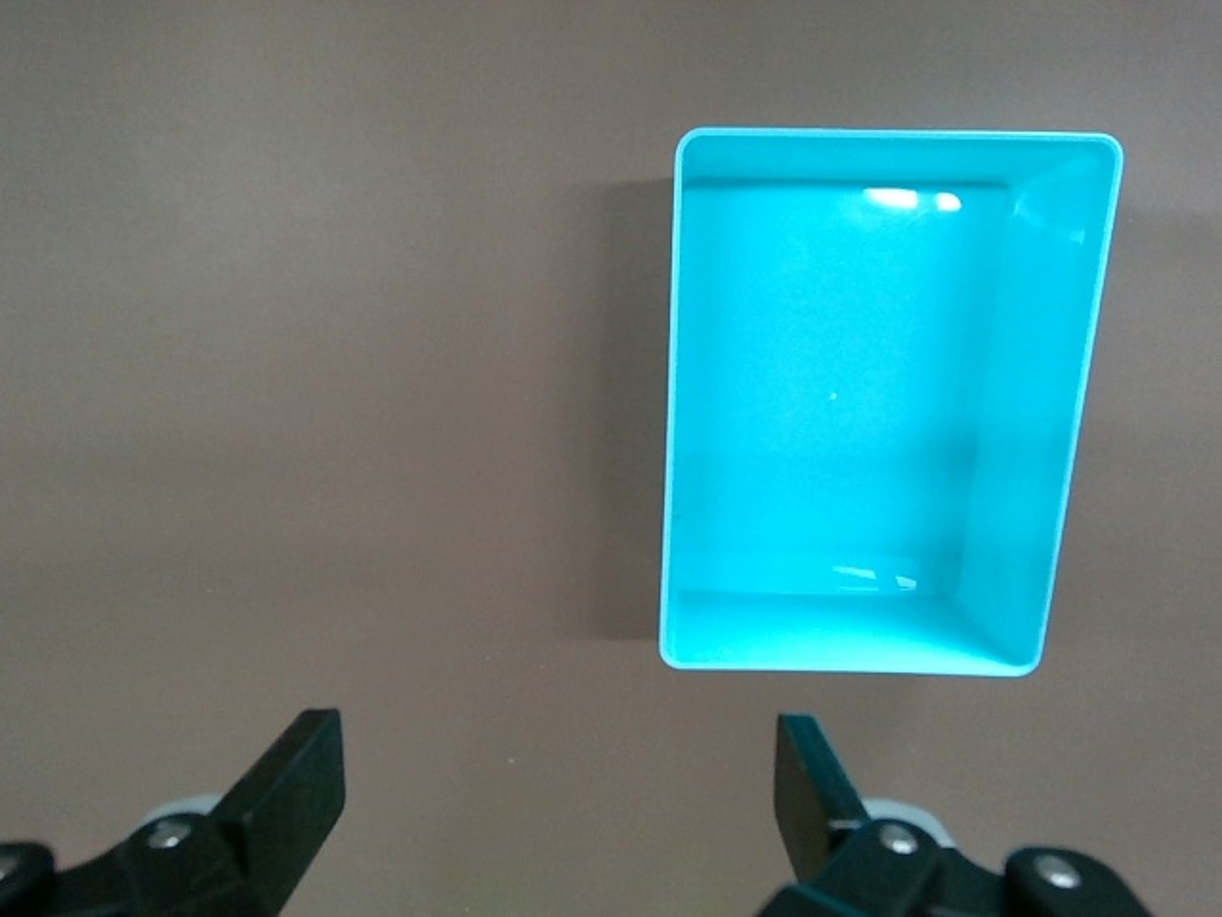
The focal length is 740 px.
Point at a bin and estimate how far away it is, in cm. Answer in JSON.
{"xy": [877, 402], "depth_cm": 52.7}
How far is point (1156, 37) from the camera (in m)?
0.468
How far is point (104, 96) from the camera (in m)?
0.495
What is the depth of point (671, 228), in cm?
50.4
